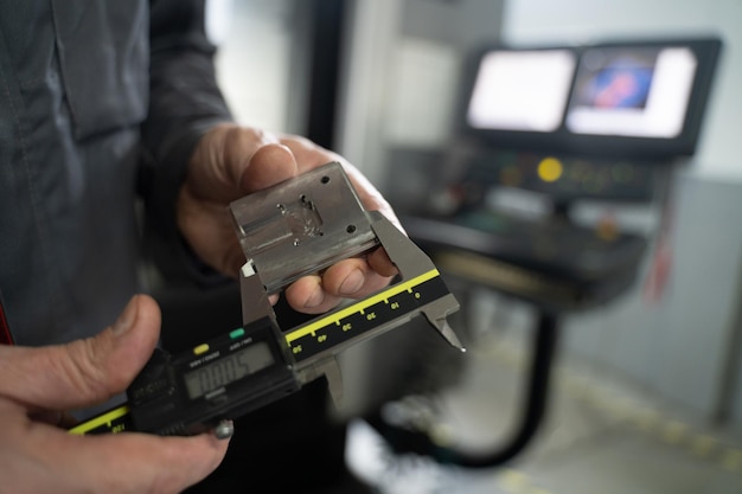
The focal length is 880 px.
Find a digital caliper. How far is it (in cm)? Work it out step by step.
Position in the image: (266, 347)
Edges: (74, 432), (390, 223)
Apparent size = sqrt((390 - 74)**2 + (432 - 223)**2) = 379 px
Real size ~ 14.2 cm
Distance = focal length * real size / apparent size = 880 * 14.2 / 379 = 33.0 cm
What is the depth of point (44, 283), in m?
0.37
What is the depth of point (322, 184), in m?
0.36
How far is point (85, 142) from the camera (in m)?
0.39
